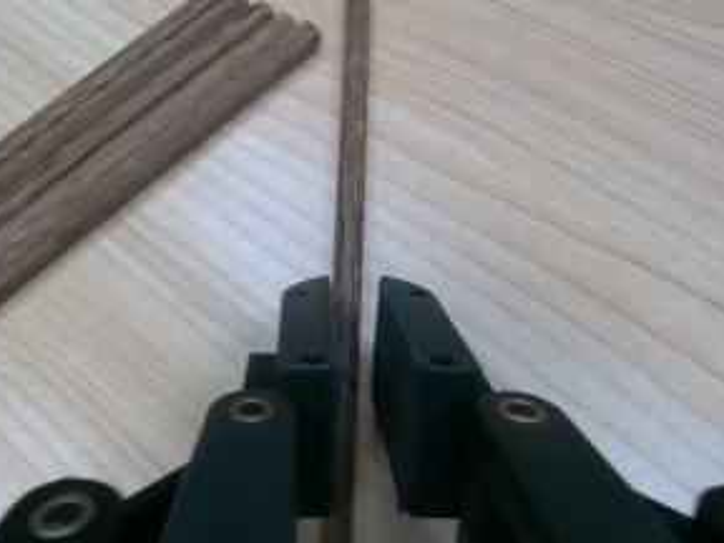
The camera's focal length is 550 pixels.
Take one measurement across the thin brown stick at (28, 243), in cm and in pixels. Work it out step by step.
Actual size ≈ 1.4 cm
Edge pixels: (10, 220), (46, 265)
Size in the image = √((46 - 10)² + (265 - 220)²) = 58 px
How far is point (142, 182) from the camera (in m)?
0.130
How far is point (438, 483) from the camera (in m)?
0.077
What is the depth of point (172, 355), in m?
0.114
